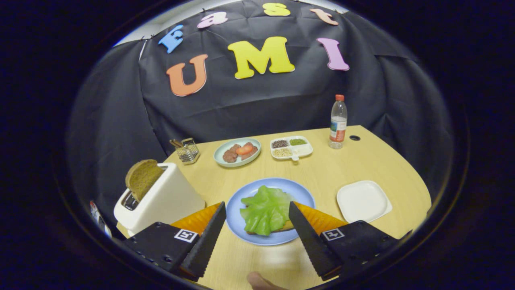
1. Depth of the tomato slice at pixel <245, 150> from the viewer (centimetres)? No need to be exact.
roughly 54 cm
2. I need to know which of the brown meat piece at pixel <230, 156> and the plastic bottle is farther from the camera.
the brown meat piece
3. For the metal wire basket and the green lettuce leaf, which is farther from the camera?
the metal wire basket
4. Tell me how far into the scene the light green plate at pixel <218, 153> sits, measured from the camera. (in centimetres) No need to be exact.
roughly 55 cm
